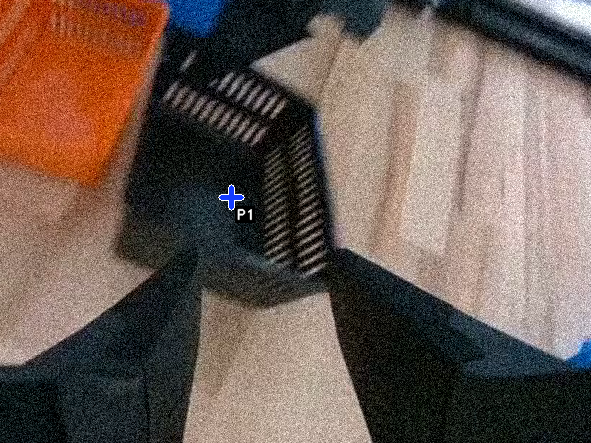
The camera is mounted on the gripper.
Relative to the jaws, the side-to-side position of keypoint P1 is 0.009 meters to the left.
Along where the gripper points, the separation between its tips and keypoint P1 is 0.224 meters.
